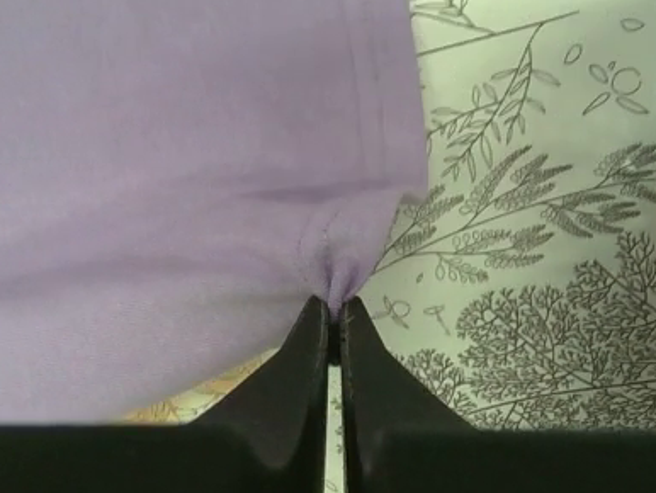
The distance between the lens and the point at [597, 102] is 19 cm.
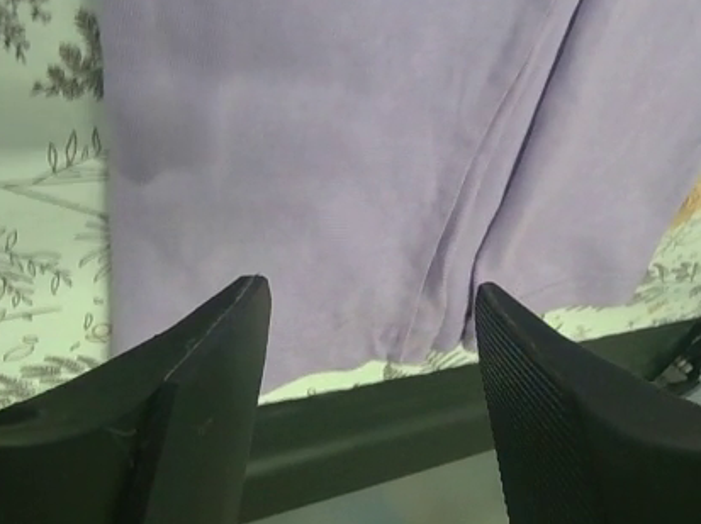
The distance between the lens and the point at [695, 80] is 23 cm.
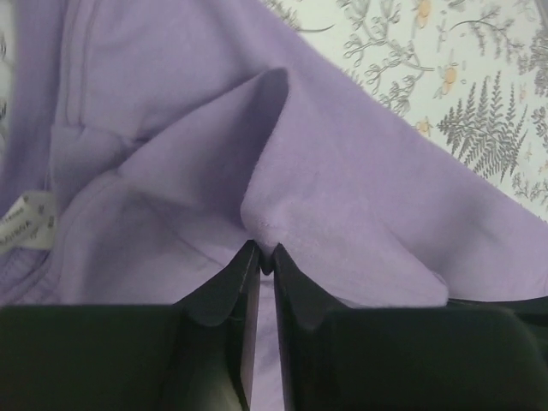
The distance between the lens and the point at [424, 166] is 25 cm.
